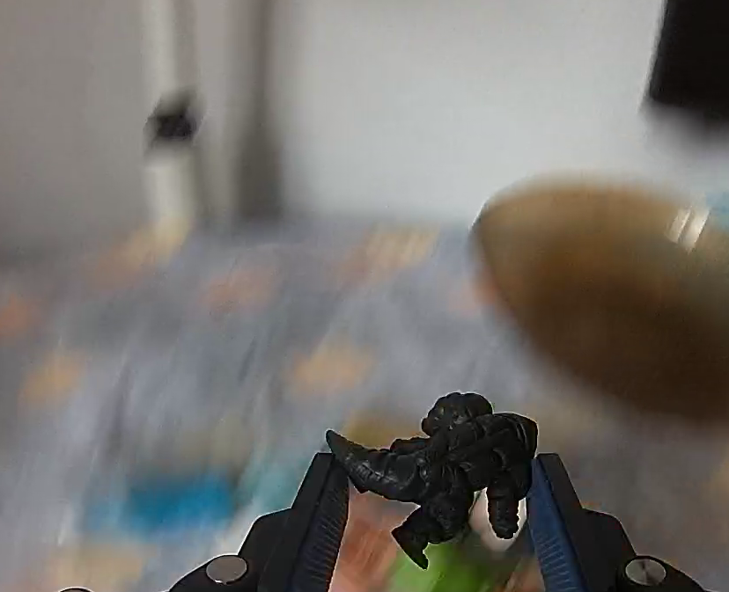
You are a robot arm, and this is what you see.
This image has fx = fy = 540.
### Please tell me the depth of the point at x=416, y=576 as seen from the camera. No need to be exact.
~20 centimeters

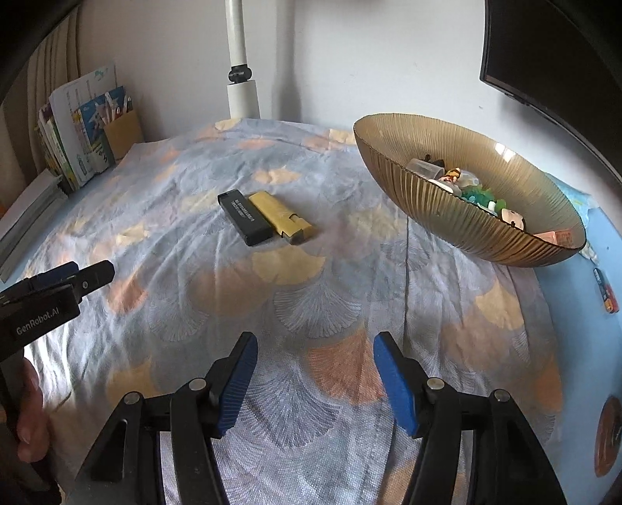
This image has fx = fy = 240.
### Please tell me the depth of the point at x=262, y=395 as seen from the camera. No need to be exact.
~11 centimeters

